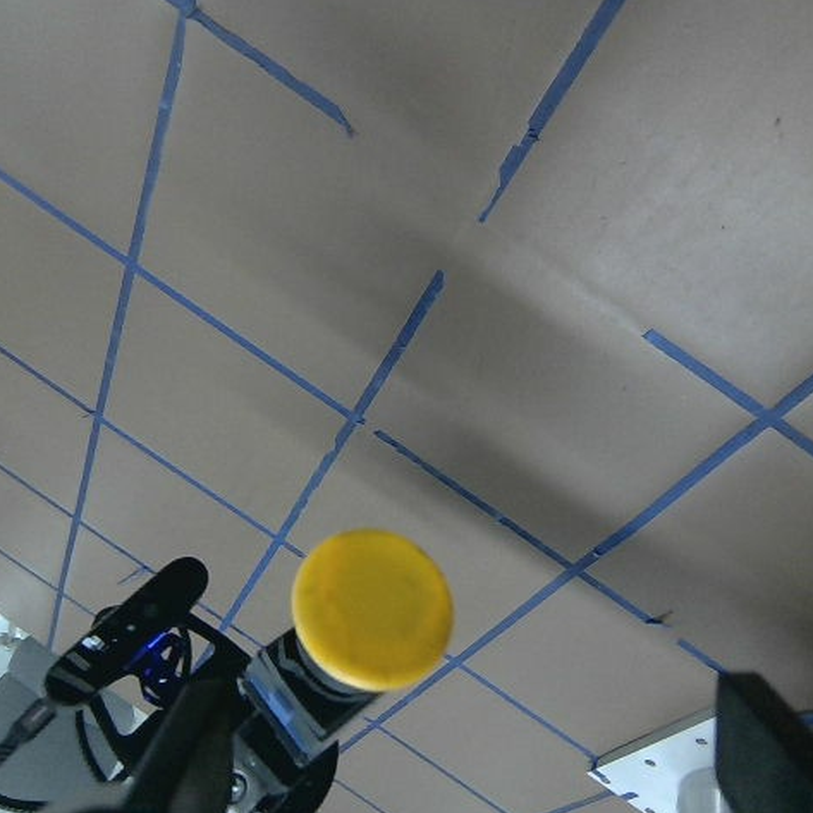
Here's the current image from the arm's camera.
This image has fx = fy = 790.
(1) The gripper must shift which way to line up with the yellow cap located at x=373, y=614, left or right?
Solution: The answer is left.
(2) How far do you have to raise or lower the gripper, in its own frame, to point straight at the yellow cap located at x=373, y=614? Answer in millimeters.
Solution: Shift 21 mm down.
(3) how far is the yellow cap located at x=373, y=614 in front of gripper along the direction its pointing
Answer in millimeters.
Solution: About 107 mm, forward only.
